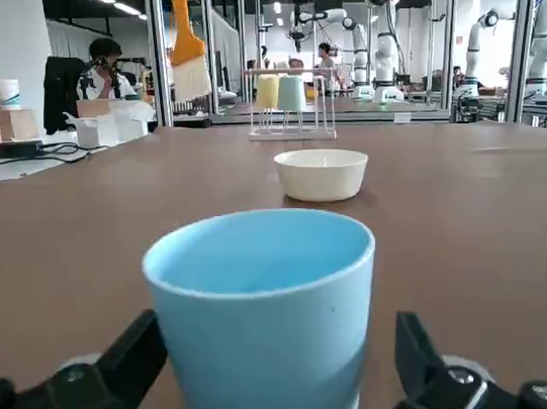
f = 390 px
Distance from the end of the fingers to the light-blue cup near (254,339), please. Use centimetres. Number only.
5.6
